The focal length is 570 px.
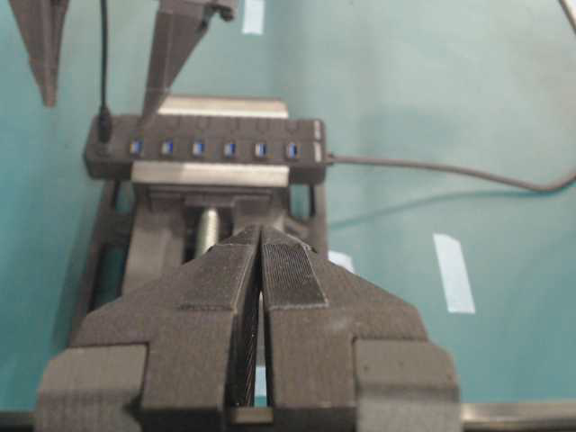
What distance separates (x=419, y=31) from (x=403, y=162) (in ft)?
0.575

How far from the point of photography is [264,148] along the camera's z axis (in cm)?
37.3

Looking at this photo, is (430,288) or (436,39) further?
(436,39)

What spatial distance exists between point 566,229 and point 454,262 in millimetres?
93

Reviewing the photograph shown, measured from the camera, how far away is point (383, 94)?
48.8 centimetres

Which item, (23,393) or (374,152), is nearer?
(23,393)

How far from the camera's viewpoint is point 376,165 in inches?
17.24

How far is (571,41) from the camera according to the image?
1.795 ft

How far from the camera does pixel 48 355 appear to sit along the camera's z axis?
0.339m

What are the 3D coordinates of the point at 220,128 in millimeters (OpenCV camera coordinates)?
(-38, -56, 382)

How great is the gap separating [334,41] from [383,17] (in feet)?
0.214

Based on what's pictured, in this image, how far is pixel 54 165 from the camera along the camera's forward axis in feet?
1.393

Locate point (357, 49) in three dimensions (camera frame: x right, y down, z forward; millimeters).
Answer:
(73, -150, 524)

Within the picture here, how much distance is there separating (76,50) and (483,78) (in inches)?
14.20

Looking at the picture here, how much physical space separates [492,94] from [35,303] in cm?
39.9

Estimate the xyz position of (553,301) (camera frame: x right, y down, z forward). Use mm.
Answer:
(183, 59, 377)

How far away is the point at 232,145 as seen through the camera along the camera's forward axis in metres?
0.373

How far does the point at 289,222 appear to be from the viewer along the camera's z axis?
0.388 m

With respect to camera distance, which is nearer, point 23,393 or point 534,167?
point 23,393

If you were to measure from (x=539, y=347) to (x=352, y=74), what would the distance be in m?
0.271

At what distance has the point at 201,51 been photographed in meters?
0.510
